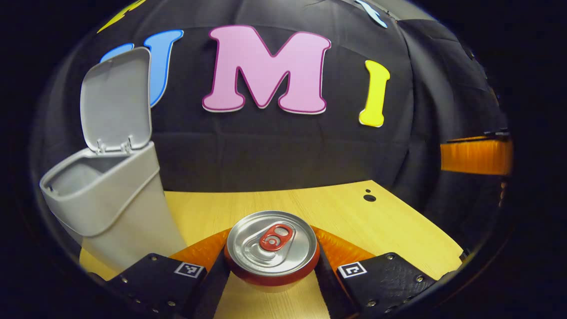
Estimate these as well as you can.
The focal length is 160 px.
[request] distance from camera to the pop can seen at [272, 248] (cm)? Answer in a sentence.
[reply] In this image, the depth of the pop can seen at [272, 248] is roughly 9.7 centimeters.
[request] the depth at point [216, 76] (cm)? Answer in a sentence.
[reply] The distance between the camera and point [216, 76] comes out to 34.4 centimeters.
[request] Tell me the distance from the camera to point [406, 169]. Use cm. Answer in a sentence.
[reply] Point [406, 169] sits 66.2 centimeters from the camera.
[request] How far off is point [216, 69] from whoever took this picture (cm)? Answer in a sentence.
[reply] The distance between the camera and point [216, 69] comes out to 33.3 centimeters.
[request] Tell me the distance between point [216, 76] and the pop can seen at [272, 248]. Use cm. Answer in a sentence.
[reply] The Euclidean distance from point [216, 76] to the pop can seen at [272, 248] measures 43.6 centimeters.
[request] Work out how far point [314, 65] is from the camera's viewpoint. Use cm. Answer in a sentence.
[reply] The depth at point [314, 65] is 38.1 centimeters.
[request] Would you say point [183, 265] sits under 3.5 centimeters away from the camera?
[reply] no
